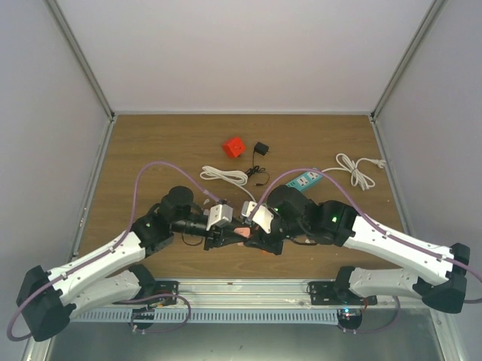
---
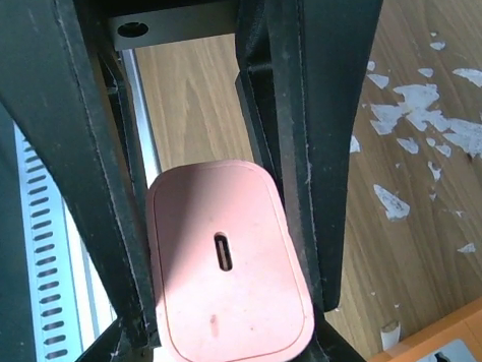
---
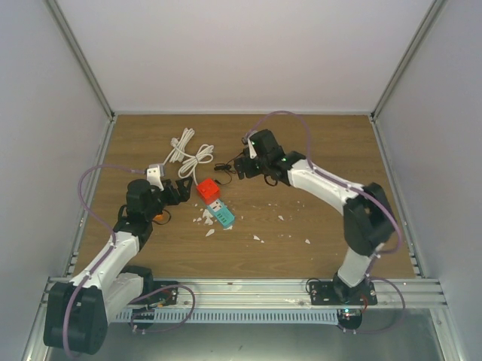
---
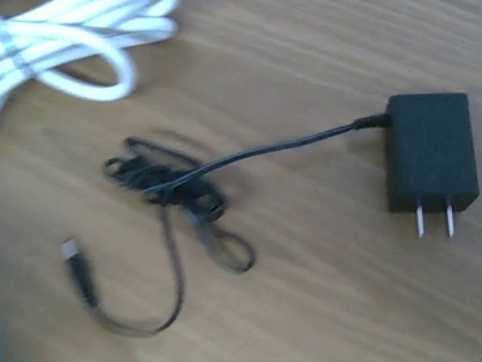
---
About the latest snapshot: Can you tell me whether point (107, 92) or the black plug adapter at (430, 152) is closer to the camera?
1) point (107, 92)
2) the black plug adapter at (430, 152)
2
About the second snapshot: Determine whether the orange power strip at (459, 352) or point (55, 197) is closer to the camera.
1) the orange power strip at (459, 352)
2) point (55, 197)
1
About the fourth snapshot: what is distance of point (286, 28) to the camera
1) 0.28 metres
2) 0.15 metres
1
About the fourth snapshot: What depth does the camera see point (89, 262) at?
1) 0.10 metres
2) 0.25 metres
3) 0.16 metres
2
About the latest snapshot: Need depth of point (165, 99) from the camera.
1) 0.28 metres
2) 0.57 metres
1
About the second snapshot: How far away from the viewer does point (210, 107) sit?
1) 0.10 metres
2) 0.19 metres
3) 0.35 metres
3
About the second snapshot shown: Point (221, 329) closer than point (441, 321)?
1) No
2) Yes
2
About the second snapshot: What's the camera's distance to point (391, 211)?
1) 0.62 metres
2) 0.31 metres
2
